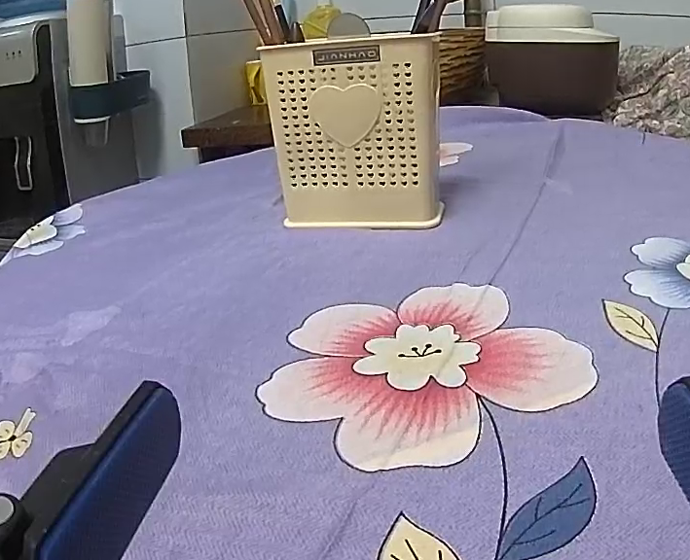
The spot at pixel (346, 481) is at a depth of 23 centimetres.
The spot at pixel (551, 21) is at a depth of 85 centimetres.
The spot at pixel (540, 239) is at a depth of 43 centimetres.
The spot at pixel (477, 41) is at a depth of 104 centimetres.
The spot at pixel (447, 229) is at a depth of 47 centimetres.
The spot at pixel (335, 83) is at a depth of 44 centimetres.
